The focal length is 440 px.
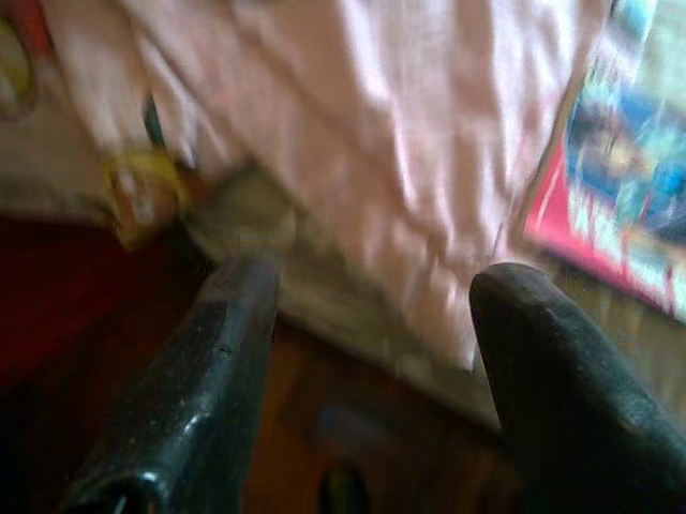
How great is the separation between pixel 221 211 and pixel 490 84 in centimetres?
21.3

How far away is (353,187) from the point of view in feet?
0.938

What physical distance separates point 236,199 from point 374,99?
12.2 centimetres

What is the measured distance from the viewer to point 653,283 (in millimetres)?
286

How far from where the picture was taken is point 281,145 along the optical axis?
0.925 feet

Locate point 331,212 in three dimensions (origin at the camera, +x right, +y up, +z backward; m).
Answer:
(-0.010, 0.032, -0.291)

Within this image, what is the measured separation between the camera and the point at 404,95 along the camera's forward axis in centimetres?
28.8

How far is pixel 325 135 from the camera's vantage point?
0.916 feet

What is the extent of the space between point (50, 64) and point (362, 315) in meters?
0.284

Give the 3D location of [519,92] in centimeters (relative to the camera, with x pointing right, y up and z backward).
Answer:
(12.3, 11.9, -30.6)

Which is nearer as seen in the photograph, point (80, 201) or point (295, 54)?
point (295, 54)

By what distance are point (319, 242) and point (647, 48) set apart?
321 mm

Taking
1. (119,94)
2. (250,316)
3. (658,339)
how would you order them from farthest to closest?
(658,339) → (119,94) → (250,316)

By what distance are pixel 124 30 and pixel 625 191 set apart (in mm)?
343

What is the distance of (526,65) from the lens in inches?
12.27

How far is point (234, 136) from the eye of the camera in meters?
0.279

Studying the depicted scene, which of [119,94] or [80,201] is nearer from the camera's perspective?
[119,94]

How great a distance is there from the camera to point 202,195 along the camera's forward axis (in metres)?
0.299

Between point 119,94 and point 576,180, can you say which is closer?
point 119,94

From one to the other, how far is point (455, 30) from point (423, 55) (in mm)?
29

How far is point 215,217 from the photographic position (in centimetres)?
33.9

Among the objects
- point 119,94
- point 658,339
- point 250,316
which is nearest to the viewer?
point 250,316

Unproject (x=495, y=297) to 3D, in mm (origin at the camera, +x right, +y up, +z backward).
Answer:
(31, -8, -90)
